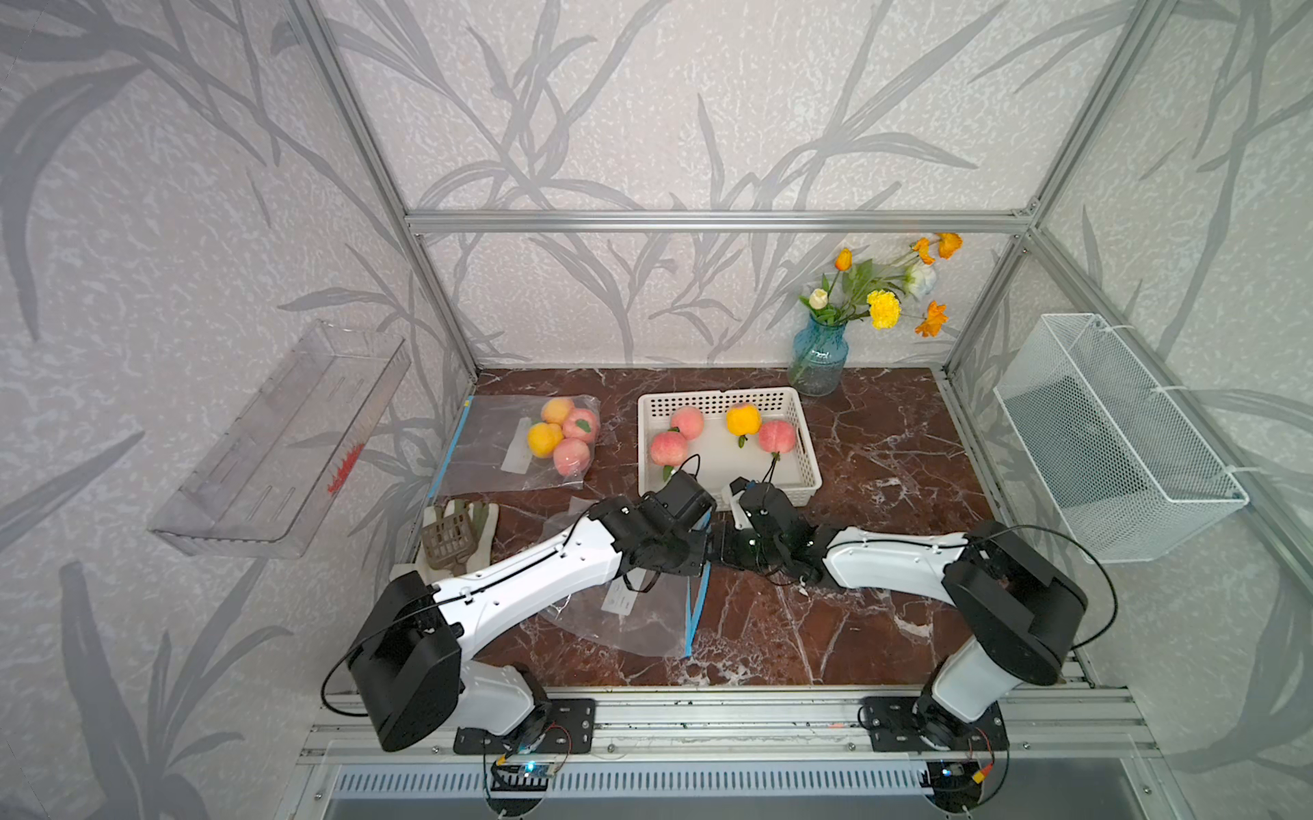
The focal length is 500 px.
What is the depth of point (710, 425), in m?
1.113
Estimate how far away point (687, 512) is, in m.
0.637
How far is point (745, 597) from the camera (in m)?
0.882
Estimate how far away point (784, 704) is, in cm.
78.4
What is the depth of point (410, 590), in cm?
43.6
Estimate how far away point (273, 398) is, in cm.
68.7
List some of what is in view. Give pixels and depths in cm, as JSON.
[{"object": "pink peach", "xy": [666, 448], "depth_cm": 100.0}, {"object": "pink peach bottom", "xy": [580, 423], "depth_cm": 104.4}, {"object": "clear zip-top bag blue zipper", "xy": [502, 442], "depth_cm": 108.7}, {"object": "white plastic fruit basket", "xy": [718, 437], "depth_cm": 110.3}, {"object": "pink peach", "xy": [775, 436], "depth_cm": 102.9}, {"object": "blue glass vase", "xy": [818, 352], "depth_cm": 110.9}]
